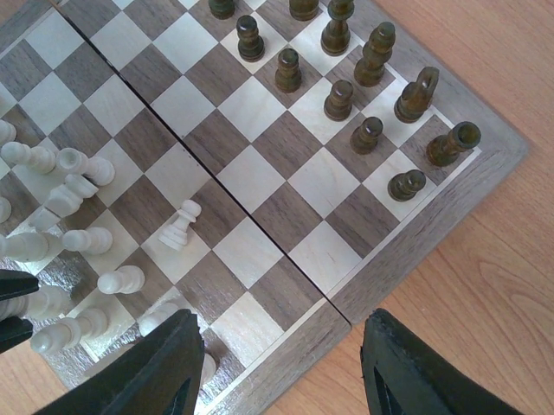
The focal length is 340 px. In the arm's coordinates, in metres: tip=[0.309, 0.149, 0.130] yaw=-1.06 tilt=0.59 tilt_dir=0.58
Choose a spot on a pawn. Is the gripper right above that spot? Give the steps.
Pawn: pixel (251, 42)
Going straight down, the gripper lands at: (288, 291)
Gap right in the picture ≈ -0.022 m
Gap up in the picture ≈ 0.138 m
Picture right, in the arm's axes = (cos(yaw), sin(yaw)) = (cos(-1.06), sin(-1.06)) = (0.489, -0.872)
Picture up, in the arm's axes = (-sin(yaw), cos(yaw)) = (0.872, 0.489)
Move = gap right × picture right + gap up × picture up = -0.022 × (0.489, -0.872) + 0.138 × (0.872, 0.489) = (0.110, 0.087) m
New position = tip + move = (0.309, 0.149) + (0.110, 0.087) = (0.419, 0.236) m
Distance to move = √(0.110² + 0.087²) = 0.140 m
Lined up (within 0.02 m)? 0.140 ≥ 0.02, so no
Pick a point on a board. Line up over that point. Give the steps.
Board: pixel (266, 319)
Going straight down, the gripper lands at: (288, 291)
Gap right in the picture ≈ -0.013 m
Gap up in the picture ≈ -0.015 m
Picture right, in the arm's axes = (cos(yaw), sin(yaw)) = (cos(-1.06), sin(-1.06)) = (0.489, -0.872)
Picture up, in the arm's axes = (-sin(yaw), cos(yaw)) = (0.872, 0.489)
Move = gap right × picture right + gap up × picture up = -0.013 × (0.489, -0.872) + (-0.015) × (0.872, 0.489) = (-0.019, 0.004) m
New position = tip + move = (0.309, 0.149) + (-0.019, 0.004) = (0.290, 0.153) m
Distance to move = √((-0.019)² + 0.004²) = 0.019 m
Already lined up (within 0.02 m)? 0.019 < 0.02, so yes
